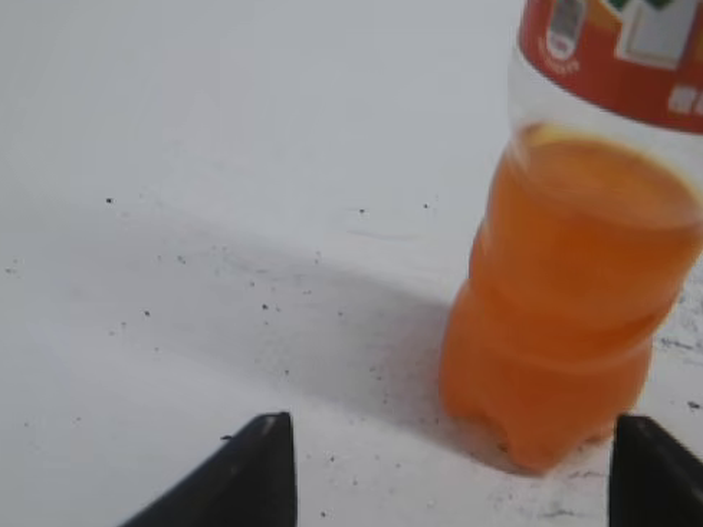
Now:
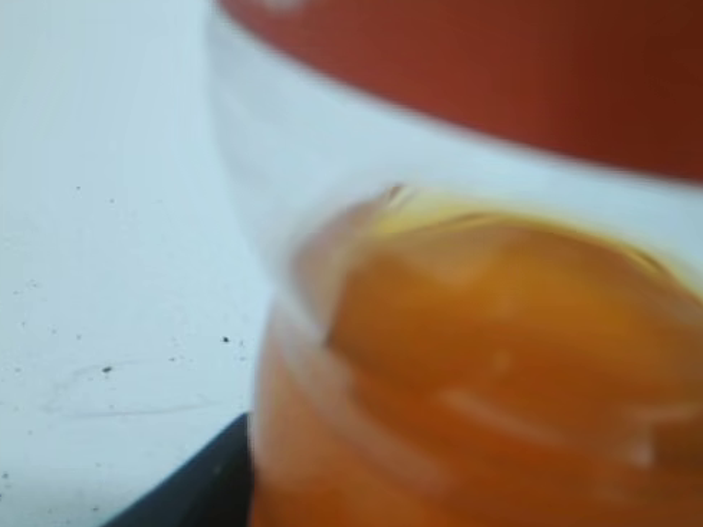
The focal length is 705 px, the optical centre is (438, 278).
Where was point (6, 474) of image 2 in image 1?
[319, 252]
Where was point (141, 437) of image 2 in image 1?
[384, 247]
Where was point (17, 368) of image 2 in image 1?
[316, 201]
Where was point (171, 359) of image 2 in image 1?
[397, 211]
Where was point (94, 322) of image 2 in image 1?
[353, 184]
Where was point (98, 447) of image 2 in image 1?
[363, 247]
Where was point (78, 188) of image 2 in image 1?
[333, 101]
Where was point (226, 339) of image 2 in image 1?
[427, 205]
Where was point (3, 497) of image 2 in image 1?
[320, 261]
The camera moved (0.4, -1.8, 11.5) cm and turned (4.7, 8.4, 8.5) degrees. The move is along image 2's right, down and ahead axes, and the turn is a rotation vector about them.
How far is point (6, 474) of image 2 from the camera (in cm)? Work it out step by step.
Same point in image 1: (319, 252)
Lens distortion: small
Corrected for the turn = (319, 252) rotated by (-4.7, -8.4, -8.5) degrees = (211, 336)
Shift in x = 211 - 6 = 205 px
Pixels from centre = 211 - 438 = -227 px
Depth = (focal length × move right - pixels from centre × move ahead) / shift = (705 × 0.4 - (-227) × 11.5) / 205 = (282 - (-2610.5)) / 205 = 2892.5 / 205 = 14.1 cm
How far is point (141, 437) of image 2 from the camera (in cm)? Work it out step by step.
Same point in image 1: (384, 247)
Lens distortion: small
Corrected for the turn = (384, 247) rotated by (-4.7, -8.4, -8.5) degrees = (279, 321)
Shift in x = 279 - 141 = 138 px
Pixels from centre = 279 - 438 = -159 px
Depth = (focal length × move right - pixels from centre × move ahead) / shift = (705 × 0.4 - (-159) × 11.5) / 138 = (282 - (-1828.5)) / 138 = 2110.5 / 138 = 15.3 cm
